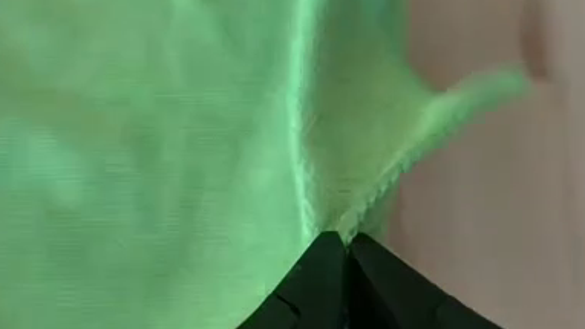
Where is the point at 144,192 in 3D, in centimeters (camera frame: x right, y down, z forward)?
(-5.7, 1.1, 19.2)

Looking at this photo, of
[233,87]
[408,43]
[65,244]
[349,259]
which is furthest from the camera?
[408,43]

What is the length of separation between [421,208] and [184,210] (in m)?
0.10

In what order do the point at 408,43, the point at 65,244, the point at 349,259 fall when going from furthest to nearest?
the point at 408,43
the point at 65,244
the point at 349,259

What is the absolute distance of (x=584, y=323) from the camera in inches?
8.06

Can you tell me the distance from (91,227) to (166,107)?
56mm

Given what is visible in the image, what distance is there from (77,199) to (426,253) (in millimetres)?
144

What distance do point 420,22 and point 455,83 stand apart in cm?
3.8

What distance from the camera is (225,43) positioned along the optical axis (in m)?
0.21

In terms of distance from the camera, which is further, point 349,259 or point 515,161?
point 515,161

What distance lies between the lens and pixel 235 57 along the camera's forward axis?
0.21m

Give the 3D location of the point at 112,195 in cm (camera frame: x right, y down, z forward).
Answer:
(-6.8, 1.2, 19.0)

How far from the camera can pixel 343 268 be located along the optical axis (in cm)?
8.5

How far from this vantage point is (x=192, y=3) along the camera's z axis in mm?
221

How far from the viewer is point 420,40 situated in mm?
250

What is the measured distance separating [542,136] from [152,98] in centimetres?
18.1

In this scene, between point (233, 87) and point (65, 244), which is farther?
point (233, 87)

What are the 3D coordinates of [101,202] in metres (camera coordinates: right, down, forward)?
(-0.072, 0.015, 0.189)

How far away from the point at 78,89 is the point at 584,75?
0.24m

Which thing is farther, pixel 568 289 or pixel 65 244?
pixel 568 289

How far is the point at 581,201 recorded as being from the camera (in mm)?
224

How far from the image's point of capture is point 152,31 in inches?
8.53

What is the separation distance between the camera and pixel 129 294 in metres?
0.18
